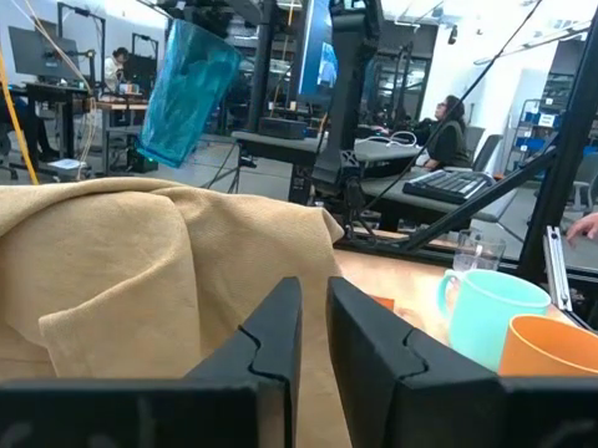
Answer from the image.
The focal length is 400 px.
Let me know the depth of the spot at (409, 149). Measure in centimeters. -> 136.5 cm.
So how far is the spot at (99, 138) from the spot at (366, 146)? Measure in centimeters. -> 334.7 cm.
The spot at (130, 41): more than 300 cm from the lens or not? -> Yes.
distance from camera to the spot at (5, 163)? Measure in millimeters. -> 3446 mm.
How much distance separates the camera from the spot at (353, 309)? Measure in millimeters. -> 84 mm.
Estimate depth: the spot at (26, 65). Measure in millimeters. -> 3549 mm.
